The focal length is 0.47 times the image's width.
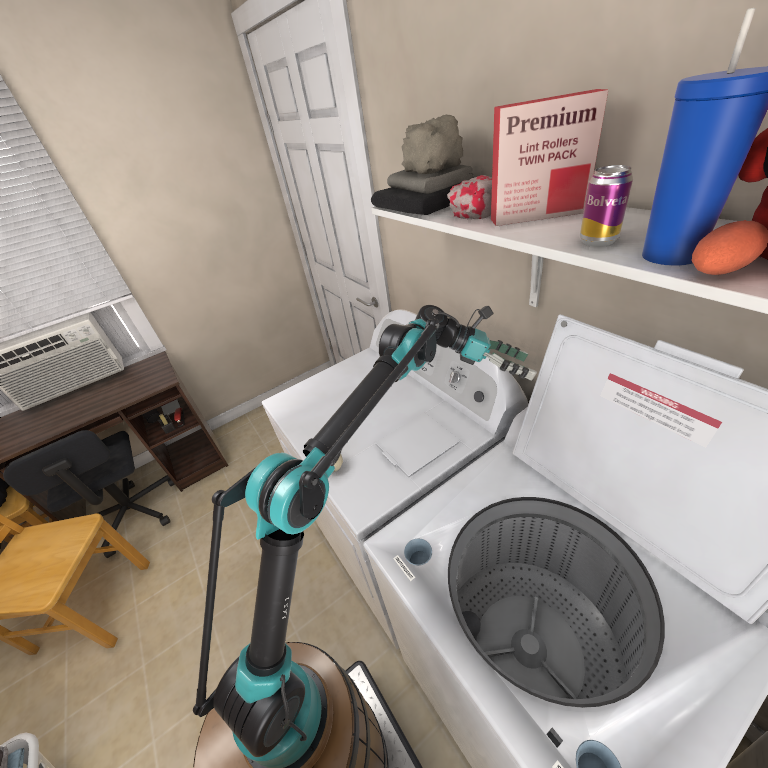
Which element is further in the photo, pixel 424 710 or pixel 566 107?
pixel 424 710

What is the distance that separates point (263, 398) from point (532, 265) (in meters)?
2.37

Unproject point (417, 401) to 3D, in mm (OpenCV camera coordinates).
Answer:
(122, 64, 1377)

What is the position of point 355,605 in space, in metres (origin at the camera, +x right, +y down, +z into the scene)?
(-0.130, 1.013, 1.736)

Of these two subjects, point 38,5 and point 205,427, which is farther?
point 205,427

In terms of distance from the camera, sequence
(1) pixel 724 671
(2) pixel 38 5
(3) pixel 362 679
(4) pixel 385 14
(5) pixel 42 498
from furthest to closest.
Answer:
1. (5) pixel 42 498
2. (2) pixel 38 5
3. (3) pixel 362 679
4. (4) pixel 385 14
5. (1) pixel 724 671

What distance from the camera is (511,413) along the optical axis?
120.2cm

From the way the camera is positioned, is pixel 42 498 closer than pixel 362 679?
No

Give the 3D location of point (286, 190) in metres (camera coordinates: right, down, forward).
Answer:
(-0.593, -1.177, 2.308)

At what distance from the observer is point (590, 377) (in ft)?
2.88

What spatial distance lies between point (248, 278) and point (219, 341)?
47.1cm

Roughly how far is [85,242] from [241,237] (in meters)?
0.79

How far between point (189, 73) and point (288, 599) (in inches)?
95.02

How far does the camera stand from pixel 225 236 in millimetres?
2309

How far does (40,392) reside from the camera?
200.4 centimetres

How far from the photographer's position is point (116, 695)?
5.232ft

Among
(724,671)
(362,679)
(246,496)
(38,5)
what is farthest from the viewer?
(38,5)

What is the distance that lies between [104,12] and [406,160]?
1.73 m

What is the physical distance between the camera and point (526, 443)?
3.479 feet

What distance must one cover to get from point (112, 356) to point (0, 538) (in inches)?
37.80

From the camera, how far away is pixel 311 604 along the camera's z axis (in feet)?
5.80

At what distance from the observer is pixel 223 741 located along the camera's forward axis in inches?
33.59

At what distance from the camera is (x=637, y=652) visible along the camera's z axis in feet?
3.14
